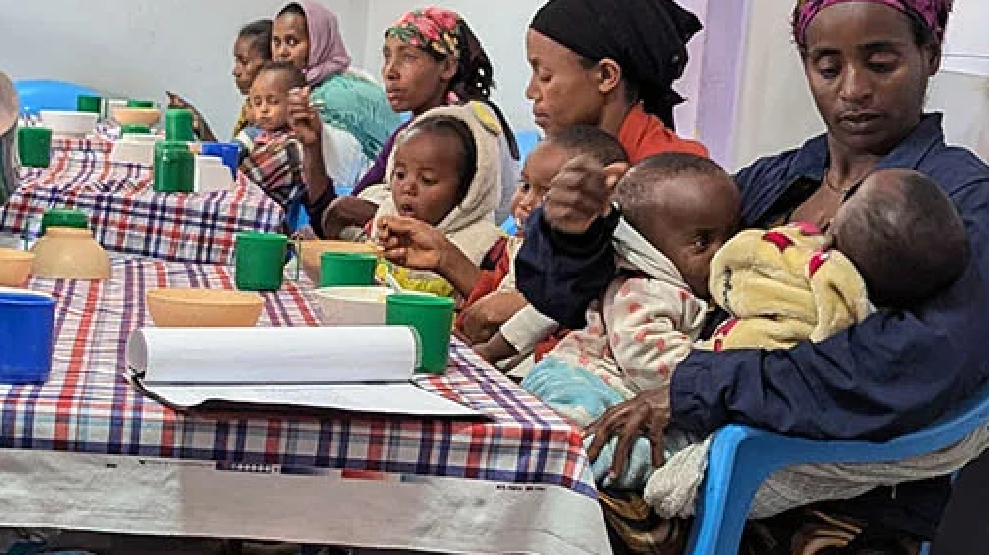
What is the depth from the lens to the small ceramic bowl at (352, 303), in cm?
231.2
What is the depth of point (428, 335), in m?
2.213
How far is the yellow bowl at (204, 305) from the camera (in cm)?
222.7
